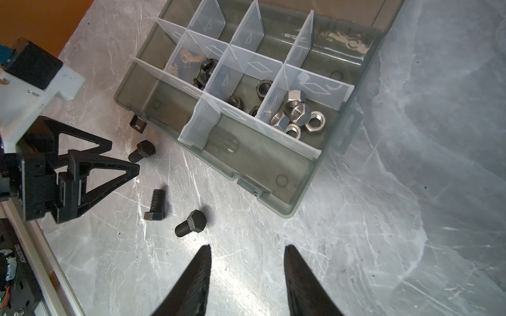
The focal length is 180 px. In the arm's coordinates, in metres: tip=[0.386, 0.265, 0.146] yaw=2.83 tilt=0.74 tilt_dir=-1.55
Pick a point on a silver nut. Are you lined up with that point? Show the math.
Silver nut: at (315, 126)
Where the gripper would land if lowered vertically: (276, 221)
Offset right in the picture ≈ 0.053 m
Offset up in the picture ≈ 0.105 m
Picture right, in the arm's axes = (cos(yaw), sin(yaw)) = (cos(2.83), sin(2.83)) = (-0.952, 0.307)
Picture up, in the arm's axes = (-sin(yaw), cos(yaw)) = (-0.307, -0.952)
Move = offset right × picture right + offset up × picture up = 0.053 × (-0.952, 0.307) + 0.105 × (-0.307, -0.952) = (-0.083, -0.084) m
Goal = tip + move = (0.386, 0.265) + (-0.083, -0.084) = (0.303, 0.181) m
Length of the move = √((-0.083)² + (-0.084)²) = 0.118 m
Lined up (within 0.02 m)? 0.118 ≥ 0.02, so no
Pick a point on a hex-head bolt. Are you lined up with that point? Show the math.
Hex-head bolt: at (145, 150)
Where the gripper would land if lowered vertically: (276, 221)
Offset right in the picture ≈ -0.193 m
Offset up in the picture ≈ 0.093 m
Picture right, in the arm's axes = (cos(yaw), sin(yaw)) = (cos(2.83), sin(2.83)) = (-0.952, 0.307)
Picture up, in the arm's axes = (-sin(yaw), cos(yaw)) = (-0.307, -0.952)
Move = offset right × picture right + offset up × picture up = -0.193 × (-0.952, 0.307) + 0.093 × (-0.307, -0.952) = (0.155, -0.148) m
Goal = tip + move = (0.386, 0.265) + (0.155, -0.148) = (0.541, 0.117) m
Length of the move = √(0.155² + (-0.148)²) = 0.214 m
Lined up (within 0.02 m)? 0.214 ≥ 0.02, so no
